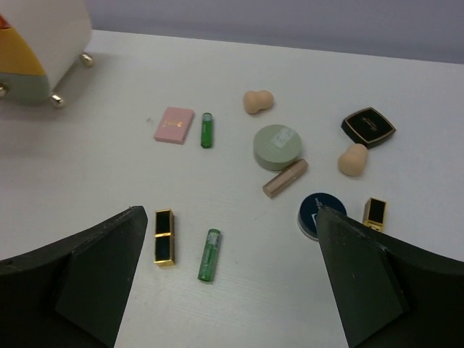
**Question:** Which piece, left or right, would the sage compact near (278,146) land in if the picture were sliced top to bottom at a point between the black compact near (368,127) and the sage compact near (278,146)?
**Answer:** Left

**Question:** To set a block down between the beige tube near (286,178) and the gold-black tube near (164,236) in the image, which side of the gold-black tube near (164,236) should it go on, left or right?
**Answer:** Right

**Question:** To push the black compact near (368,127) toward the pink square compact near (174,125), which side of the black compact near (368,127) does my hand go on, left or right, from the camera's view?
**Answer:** Right

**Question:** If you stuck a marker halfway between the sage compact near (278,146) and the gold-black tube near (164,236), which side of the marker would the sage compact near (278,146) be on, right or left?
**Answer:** Right

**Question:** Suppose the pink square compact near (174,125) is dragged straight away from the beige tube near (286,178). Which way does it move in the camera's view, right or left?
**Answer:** Left

